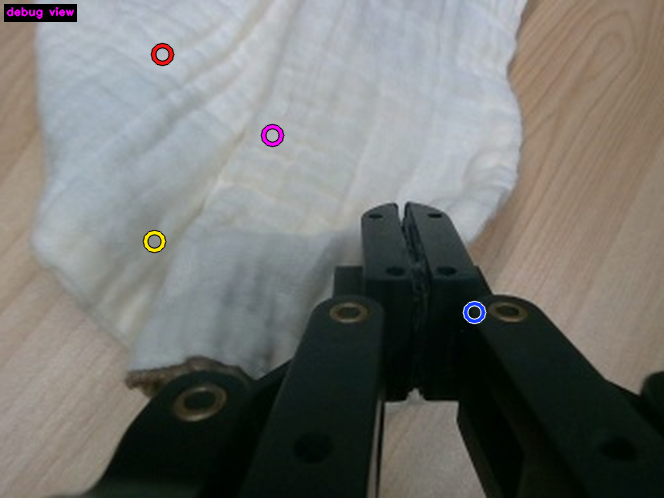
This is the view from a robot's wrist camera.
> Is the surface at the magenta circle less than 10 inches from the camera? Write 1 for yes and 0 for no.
1
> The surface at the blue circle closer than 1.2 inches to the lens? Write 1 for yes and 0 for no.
0
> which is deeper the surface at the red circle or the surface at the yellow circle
The surface at the red circle.
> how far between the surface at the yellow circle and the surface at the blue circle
Approx. 3.1 inches.
